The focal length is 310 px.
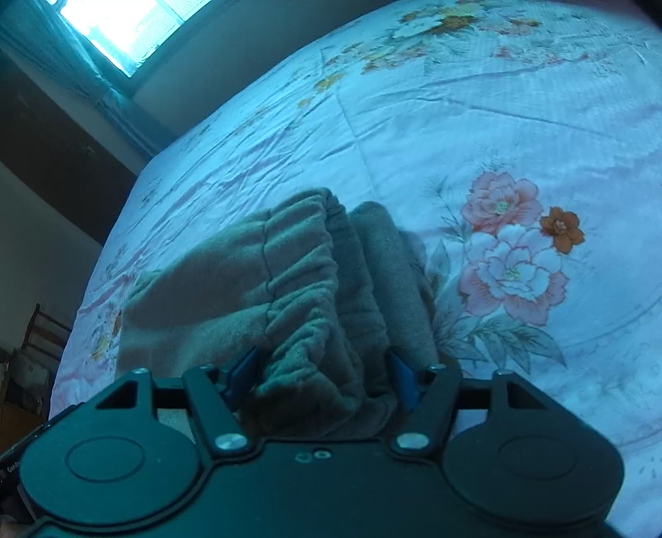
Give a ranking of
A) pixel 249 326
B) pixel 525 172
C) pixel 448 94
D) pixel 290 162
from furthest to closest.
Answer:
pixel 290 162
pixel 448 94
pixel 525 172
pixel 249 326

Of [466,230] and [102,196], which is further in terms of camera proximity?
[102,196]

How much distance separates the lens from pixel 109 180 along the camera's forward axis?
165.4 centimetres

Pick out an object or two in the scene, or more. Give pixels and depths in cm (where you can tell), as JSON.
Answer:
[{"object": "chair", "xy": [41, 326]}, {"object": "bunched waistband", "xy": [306, 298], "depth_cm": 12.7}]

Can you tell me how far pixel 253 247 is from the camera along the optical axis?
16.5cm

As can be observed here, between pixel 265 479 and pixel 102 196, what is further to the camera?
pixel 102 196

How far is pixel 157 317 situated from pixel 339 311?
0.143 metres

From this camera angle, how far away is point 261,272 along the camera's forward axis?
0.515 feet

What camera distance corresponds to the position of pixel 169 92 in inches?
51.22

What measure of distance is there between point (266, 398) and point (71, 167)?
2.379 m

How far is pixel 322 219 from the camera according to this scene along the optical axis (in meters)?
0.150

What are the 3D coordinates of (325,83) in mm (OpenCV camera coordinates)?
(3, -357, 475)

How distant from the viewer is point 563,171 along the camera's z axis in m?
0.155

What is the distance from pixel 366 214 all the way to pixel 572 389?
15.1 cm

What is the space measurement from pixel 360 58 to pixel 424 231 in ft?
1.549

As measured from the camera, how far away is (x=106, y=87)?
43.26 inches

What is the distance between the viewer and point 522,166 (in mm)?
177

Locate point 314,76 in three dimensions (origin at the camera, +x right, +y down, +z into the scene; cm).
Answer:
(-2.0, -43.1, 54.3)
